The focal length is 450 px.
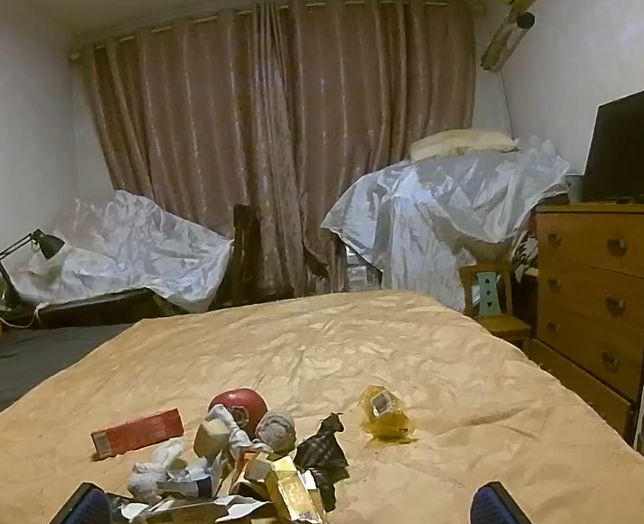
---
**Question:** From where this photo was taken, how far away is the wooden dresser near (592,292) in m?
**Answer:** 1.4 meters

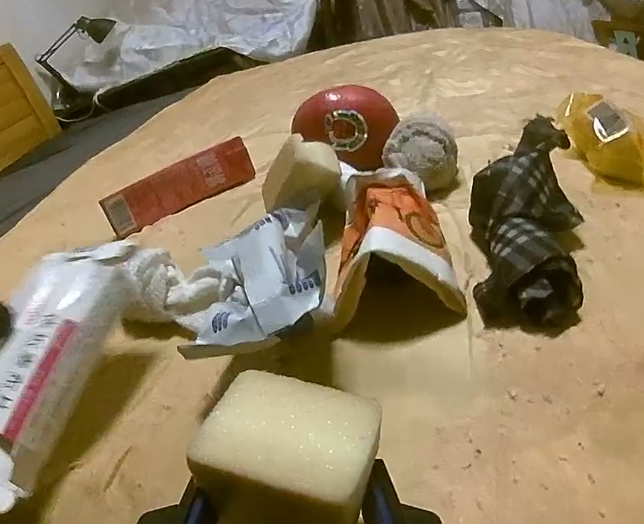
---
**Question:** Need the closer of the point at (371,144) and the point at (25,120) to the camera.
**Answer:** the point at (371,144)

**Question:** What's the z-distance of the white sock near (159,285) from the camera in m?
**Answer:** 0.2 meters

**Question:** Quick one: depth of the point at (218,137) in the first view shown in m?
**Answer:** 2.8 meters

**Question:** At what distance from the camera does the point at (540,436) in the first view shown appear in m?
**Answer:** 0.5 meters

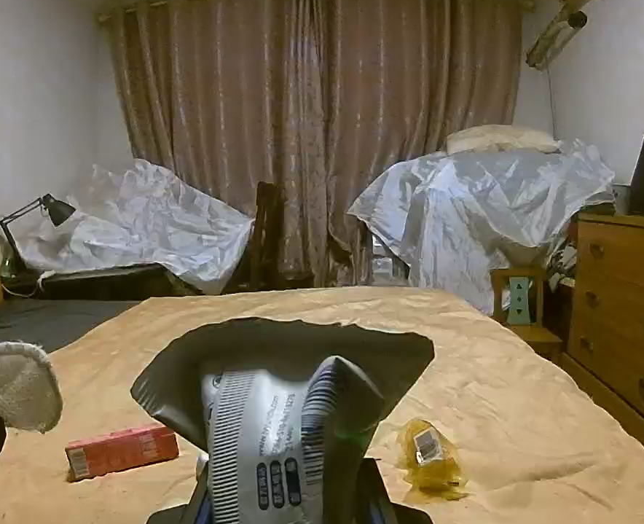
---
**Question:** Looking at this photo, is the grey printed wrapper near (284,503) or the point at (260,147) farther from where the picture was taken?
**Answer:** the point at (260,147)

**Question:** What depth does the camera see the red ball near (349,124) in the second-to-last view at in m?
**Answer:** 0.3 meters

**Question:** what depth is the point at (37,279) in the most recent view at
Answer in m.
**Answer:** 1.7 meters

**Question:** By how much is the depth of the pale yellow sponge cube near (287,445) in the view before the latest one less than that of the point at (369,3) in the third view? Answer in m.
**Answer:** 2.5 meters

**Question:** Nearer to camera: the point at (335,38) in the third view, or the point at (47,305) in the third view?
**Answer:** the point at (47,305) in the third view

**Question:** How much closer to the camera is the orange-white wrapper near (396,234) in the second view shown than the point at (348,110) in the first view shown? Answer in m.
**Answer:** 2.6 meters

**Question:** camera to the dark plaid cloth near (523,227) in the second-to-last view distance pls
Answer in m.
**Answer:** 0.2 meters

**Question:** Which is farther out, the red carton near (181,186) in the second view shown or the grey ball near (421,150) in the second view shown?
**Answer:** the red carton

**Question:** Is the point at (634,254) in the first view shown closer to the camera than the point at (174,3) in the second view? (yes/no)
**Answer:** yes

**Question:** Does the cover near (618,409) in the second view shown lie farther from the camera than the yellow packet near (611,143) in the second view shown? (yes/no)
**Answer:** no

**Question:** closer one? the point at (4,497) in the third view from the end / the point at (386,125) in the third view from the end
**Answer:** the point at (4,497) in the third view from the end

